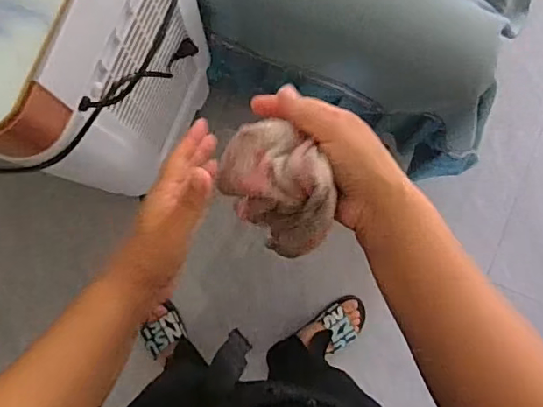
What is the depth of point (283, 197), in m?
0.363
